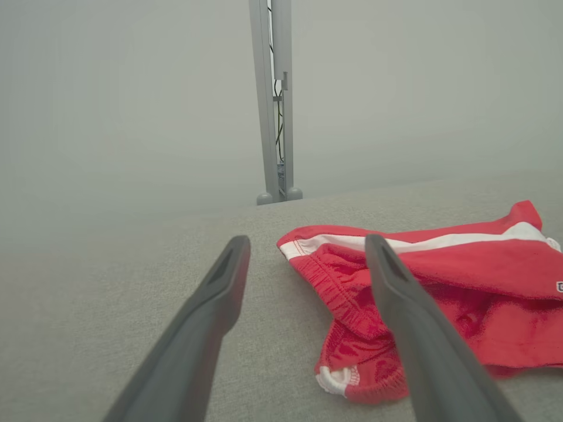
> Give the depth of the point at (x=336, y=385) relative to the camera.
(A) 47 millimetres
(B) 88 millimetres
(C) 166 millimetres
C
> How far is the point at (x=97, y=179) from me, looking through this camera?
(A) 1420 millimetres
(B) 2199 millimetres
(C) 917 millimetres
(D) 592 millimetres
D
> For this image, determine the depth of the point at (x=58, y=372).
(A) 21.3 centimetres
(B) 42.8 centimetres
A
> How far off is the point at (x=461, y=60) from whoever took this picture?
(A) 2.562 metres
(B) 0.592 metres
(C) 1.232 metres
B
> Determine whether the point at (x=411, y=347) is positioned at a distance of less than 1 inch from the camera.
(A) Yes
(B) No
B
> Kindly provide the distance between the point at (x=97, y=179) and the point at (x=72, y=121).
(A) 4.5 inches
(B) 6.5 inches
A
